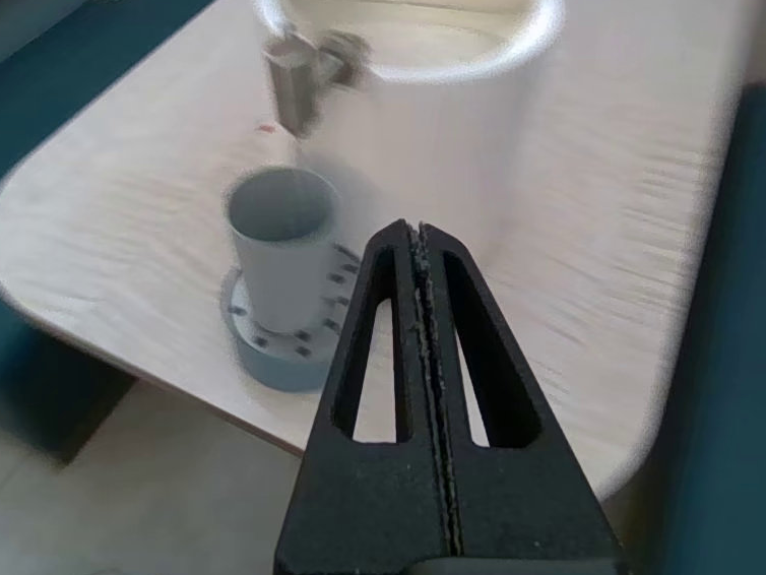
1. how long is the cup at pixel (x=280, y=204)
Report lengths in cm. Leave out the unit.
12.4
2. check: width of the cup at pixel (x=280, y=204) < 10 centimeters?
Yes
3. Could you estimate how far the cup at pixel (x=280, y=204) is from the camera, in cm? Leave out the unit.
47.0
